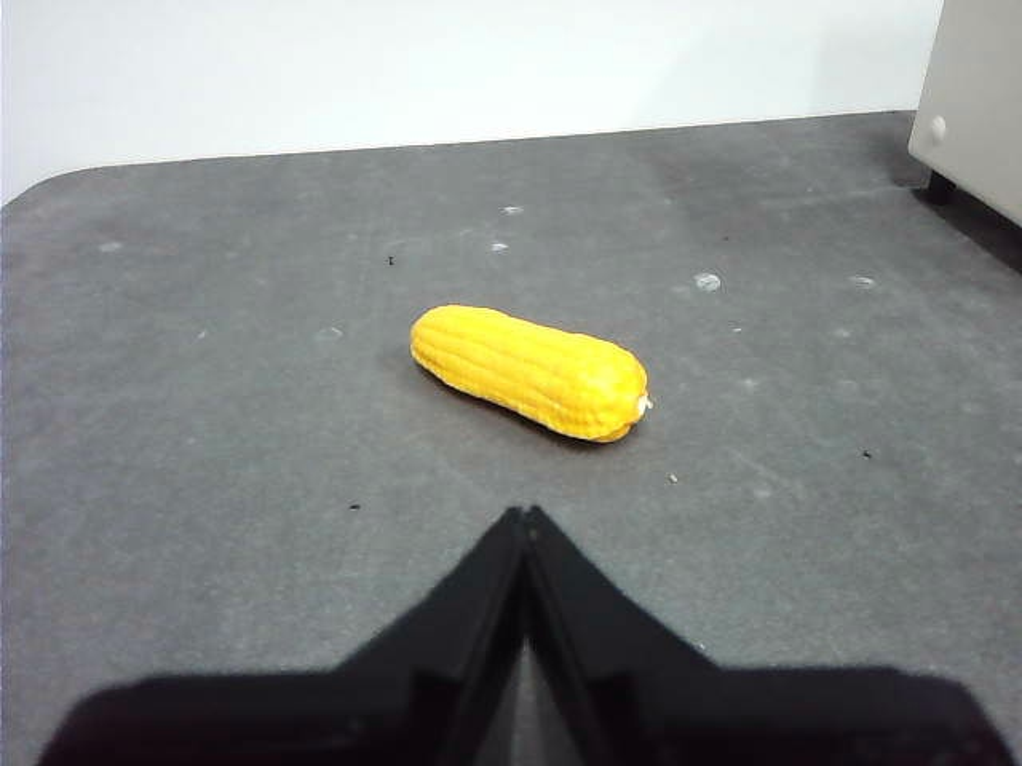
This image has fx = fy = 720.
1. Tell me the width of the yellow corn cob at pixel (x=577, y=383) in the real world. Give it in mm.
Maybe 43 millimetres.
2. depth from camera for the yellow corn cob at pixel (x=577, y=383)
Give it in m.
Roughly 0.303 metres.
